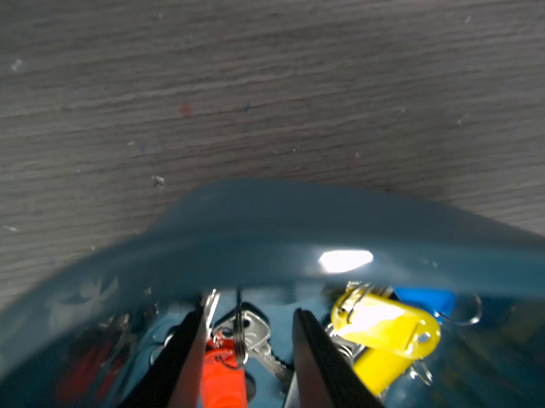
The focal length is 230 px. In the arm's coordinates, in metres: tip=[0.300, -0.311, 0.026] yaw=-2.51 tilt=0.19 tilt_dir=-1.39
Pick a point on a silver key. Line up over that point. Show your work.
Silver key: at (253, 332)
Where the gripper would land: (242, 310)
Gap right in the image ≈ 0.006 m
Gap up in the image ≈ -0.013 m
Image right, in the arm's axes = (cos(yaw), sin(yaw)) = (cos(-2.51), sin(-2.51)) = (-0.807, -0.590)
Image up, in the arm's axes = (-sin(yaw), cos(yaw)) = (0.590, -0.807)
Move = gap right * image right + gap up * image up = 0.006 * (-0.807, -0.590) + (-0.013) * (0.590, -0.807) = (-0.013, 0.007) m
New position = tip + move = (0.300, -0.311) + (-0.013, 0.007) = (0.287, -0.304) m
Distance to move = sqrt((-0.013)^2 + 0.007^2) = 0.015 m
Lined up to begin with (within 0.02 m)? 0.015 < 0.02, so yes
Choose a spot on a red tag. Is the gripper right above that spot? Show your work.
Red tag: at (223, 373)
Where the gripper would land: (242, 310)
Gap right in the image ≈ -0.009 m
Gap up in the image ≈ -0.028 m
Image right, in the arm's axes = (cos(yaw), sin(yaw)) = (cos(-2.51), sin(-2.51)) = (-0.807, -0.590)
Image up, in the arm's axes = (-sin(yaw), cos(yaw)) = (0.590, -0.807)
Move = gap right * image right + gap up * image up = -0.009 * (-0.807, -0.590) + (-0.028) * (0.590, -0.807) = (-0.009, 0.028) m
New position = tip + move = (0.300, -0.311) + (-0.009, 0.028) = (0.291, -0.283) m
Distance to move = sqrt((-0.009)^2 + 0.028^2) = 0.029 m
Lined up (within 0.02 m)? 0.029 >= 0.02, so no
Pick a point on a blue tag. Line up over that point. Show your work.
Blue tag: at (425, 300)
Where the gripper would land: (242, 310)
Gap right in the image ≈ 0.078 m
Gap up in the image ≈ 0.008 m
Image right, in the arm's axes = (cos(yaw), sin(yaw)) = (cos(-2.51), sin(-2.51)) = (-0.807, -0.590)
Image up, in the arm's axes = (-sin(yaw), cos(yaw)) = (0.590, -0.807)
Move = gap right * image right + gap up * image up = 0.078 * (-0.807, -0.590) + 0.008 * (0.590, -0.807) = (-0.058, -0.052) m
New position = tip + move = (0.300, -0.311) + (-0.058, -0.052) = (0.242, -0.363) m
Distance to move = sqrt((-0.058)^2 + (-0.052)^2) = 0.078 m
Lined up to begin with (within 0.02 m)? 0.078 >= 0.02, so no
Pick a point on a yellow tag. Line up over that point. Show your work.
Yellow tag: at (382, 329)
Where the gripper would land: (242, 310)
Gap right in the image ≈ 0.058 m
Gap up in the image ≈ -0.003 m
Image right, in the arm's axes = (cos(yaw), sin(yaw)) = (cos(-2.51), sin(-2.51)) = (-0.807, -0.590)
Image up, in the arm's axes = (-sin(yaw), cos(yaw)) = (0.590, -0.807)
Move = gap right * image right + gap up * image up = 0.058 * (-0.807, -0.590) + (-0.003) * (0.590, -0.807) = (-0.049, -0.032) m
New position = tip + move = (0.300, -0.311) + (-0.049, -0.032) = (0.251, -0.343) m
Distance to move = sqrt((-0.049)^2 + (-0.032)^2) = 0.059 m
Lined up to begin with (within 0.02 m)? 0.059 >= 0.02, so no
